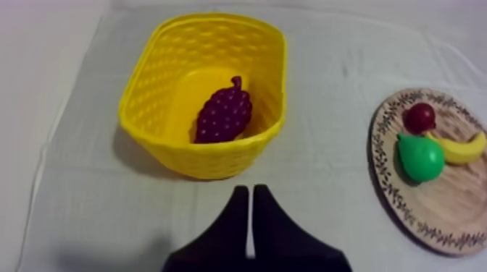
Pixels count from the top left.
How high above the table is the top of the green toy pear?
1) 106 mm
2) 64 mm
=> 2)
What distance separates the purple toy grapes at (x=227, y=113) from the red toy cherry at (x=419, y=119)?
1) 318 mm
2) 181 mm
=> 1)
